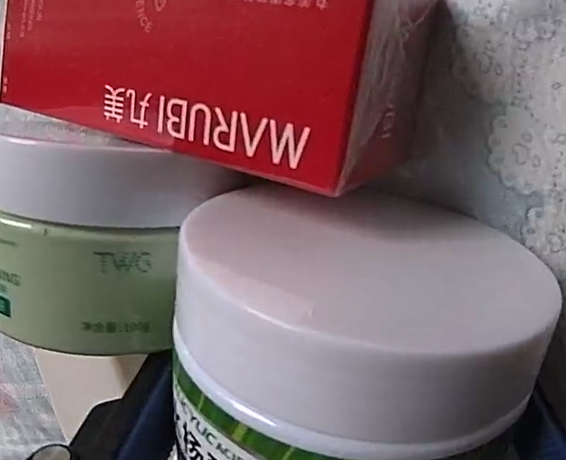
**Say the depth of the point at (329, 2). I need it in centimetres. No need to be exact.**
I'd estimate 8 cm.

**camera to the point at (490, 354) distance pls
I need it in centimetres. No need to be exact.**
Around 7 cm.

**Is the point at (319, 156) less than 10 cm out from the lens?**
Yep

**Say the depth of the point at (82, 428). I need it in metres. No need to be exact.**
The point at (82, 428) sits about 0.09 m away.

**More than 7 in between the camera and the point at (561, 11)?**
Nope

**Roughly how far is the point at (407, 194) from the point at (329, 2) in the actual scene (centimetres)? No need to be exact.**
roughly 5 cm

